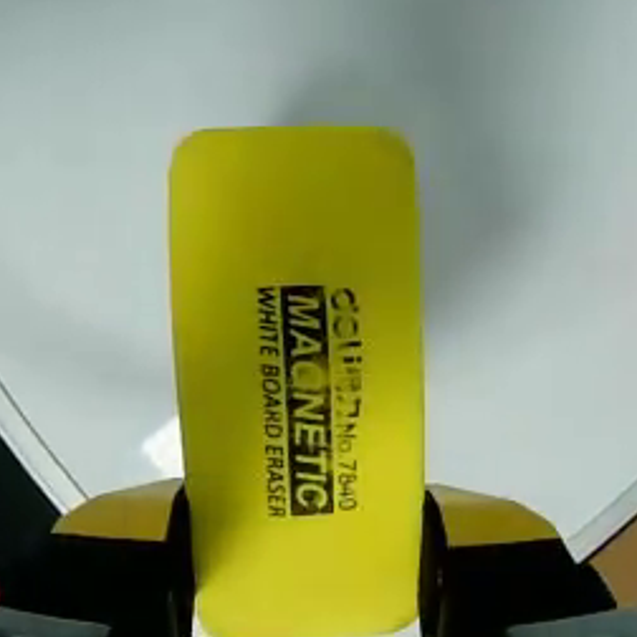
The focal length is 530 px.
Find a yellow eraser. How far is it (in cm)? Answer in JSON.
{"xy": [297, 274], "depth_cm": 9.3}
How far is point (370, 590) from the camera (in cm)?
8.8
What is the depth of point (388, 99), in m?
0.198
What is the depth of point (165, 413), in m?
0.203
